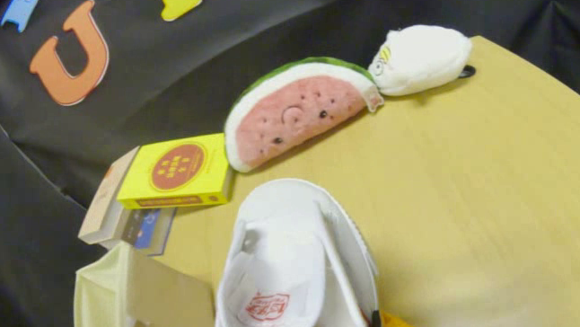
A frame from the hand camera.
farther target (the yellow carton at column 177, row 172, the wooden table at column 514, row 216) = yellow carton
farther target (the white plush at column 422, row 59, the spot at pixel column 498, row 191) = white plush at column 422, row 59
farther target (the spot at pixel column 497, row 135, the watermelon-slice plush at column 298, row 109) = watermelon-slice plush at column 298, row 109
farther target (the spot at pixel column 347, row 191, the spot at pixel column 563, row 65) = spot at pixel column 563, row 65
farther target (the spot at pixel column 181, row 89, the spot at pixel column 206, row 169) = spot at pixel column 181, row 89
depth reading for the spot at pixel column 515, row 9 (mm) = 567
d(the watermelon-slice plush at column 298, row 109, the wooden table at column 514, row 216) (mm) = 379
